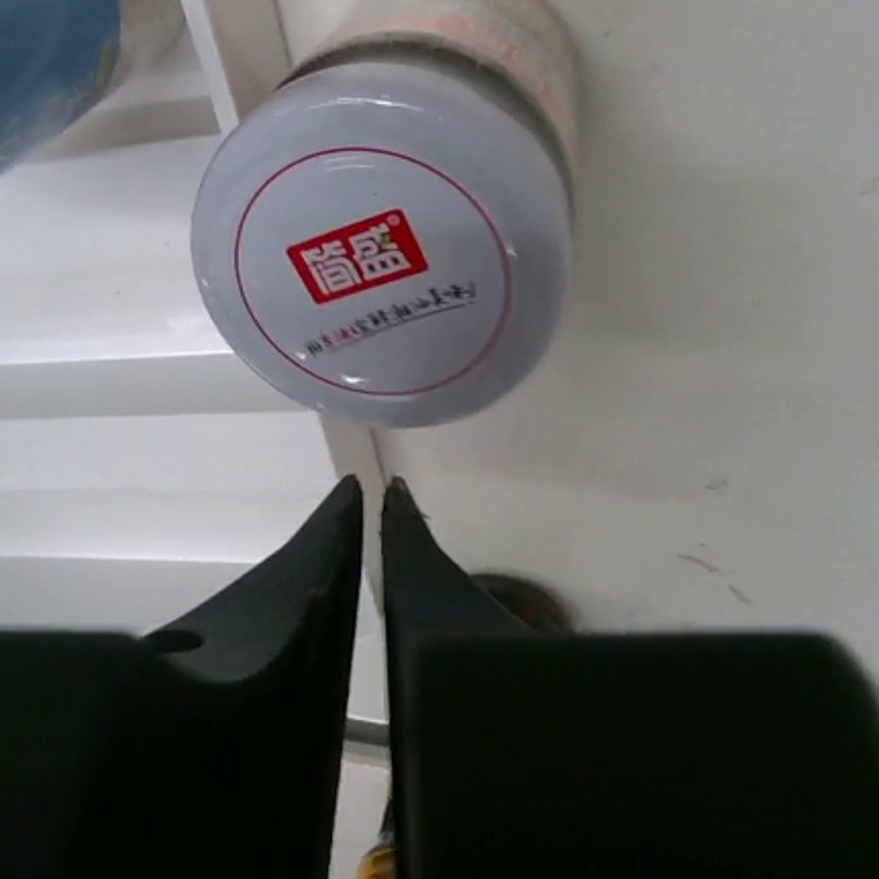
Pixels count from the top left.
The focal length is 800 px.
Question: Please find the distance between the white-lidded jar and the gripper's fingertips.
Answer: 0.055 meters

